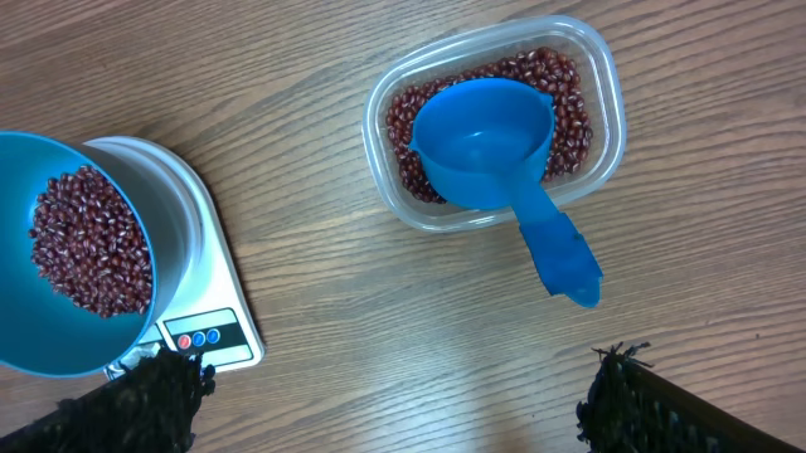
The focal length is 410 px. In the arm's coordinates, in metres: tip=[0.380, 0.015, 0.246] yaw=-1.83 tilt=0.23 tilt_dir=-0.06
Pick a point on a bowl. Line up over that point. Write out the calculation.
Bowl: pixel (59, 341)
Going straight down, the gripper lands at: (413, 223)
Offset right in the image ≈ -0.265 m
Offset up in the image ≈ -0.095 m
Image right, in the arm's axes = (cos(yaw), sin(yaw)) = (cos(-1.83), sin(-1.83)) = (-0.256, -0.967)
Image up, in the arm's axes = (-sin(yaw), cos(yaw)) = (0.967, -0.256)
Move = offset right · image right + offset up · image up = -0.265 · (-0.256, -0.967) + (-0.095) · (0.967, -0.256) = (-0.024, 0.281) m
Goal = tip + move = (0.380, 0.015) + (-0.024, 0.281) = (0.356, 0.296) m
Length of the move = √((-0.024)² + 0.281²) = 0.282 m
Lined up to begin with (within 0.02 m)? 0.282 ≥ 0.02, so no
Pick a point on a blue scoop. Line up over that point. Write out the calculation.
Blue scoop: pixel (485, 121)
Going straight down, the gripper lands at: (413, 223)
Offset right in the image ≈ 0.050 m
Offset up in the image ≈ 0.067 m
Image right, in the arm's axes = (cos(yaw), sin(yaw)) = (cos(-1.83), sin(-1.83)) = (-0.256, -0.967)
Image up, in the arm's axes = (-sin(yaw), cos(yaw)) = (0.967, -0.256)
Move = offset right · image right + offset up · image up = 0.050 · (-0.256, -0.967) + 0.067 · (0.967, -0.256) = (0.052, -0.066) m
Goal = tip + move = (0.380, 0.015) + (0.052, -0.066) = (0.432, -0.051) m
Length of the move = √(0.052² + (-0.066)²) = 0.084 m
Lined up to begin with (within 0.02 m)? 0.084 ≥ 0.02, so no
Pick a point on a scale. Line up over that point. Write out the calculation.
Scale: pixel (205, 325)
Going straight down, the gripper lands at: (413, 223)
Offset right in the image ≈ -0.181 m
Offset up in the image ≈ -0.105 m
Image right, in the arm's axes = (cos(yaw), sin(yaw)) = (cos(-1.83), sin(-1.83)) = (-0.256, -0.967)
Image up, in the arm's axes = (-sin(yaw), cos(yaw)) = (0.967, -0.256)
Move = offset right · image right + offset up · image up = -0.181 · (-0.256, -0.967) + (-0.105) · (0.967, -0.256) = (-0.055, 0.202) m
Goal = tip + move = (0.380, 0.015) + (-0.055, 0.202) = (0.325, 0.217) m
Length of the move = √((-0.055)² + 0.202²) = 0.209 m
Lined up to begin with (within 0.02 m)? 0.209 ≥ 0.02, so no
